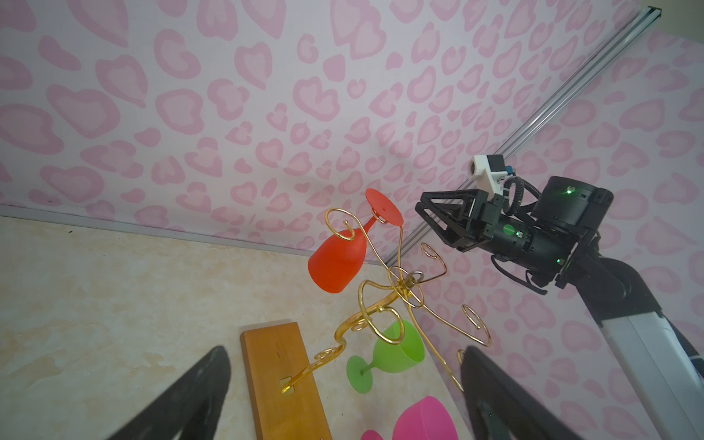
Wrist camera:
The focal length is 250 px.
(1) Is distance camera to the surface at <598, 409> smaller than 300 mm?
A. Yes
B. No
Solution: B
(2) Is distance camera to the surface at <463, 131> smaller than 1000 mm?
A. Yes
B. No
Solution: A
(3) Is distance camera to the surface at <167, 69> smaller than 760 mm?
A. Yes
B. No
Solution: A
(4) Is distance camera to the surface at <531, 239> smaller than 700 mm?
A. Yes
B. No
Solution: A
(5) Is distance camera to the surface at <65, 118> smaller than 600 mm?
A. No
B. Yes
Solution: B
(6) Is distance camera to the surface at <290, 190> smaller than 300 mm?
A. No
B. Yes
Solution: A
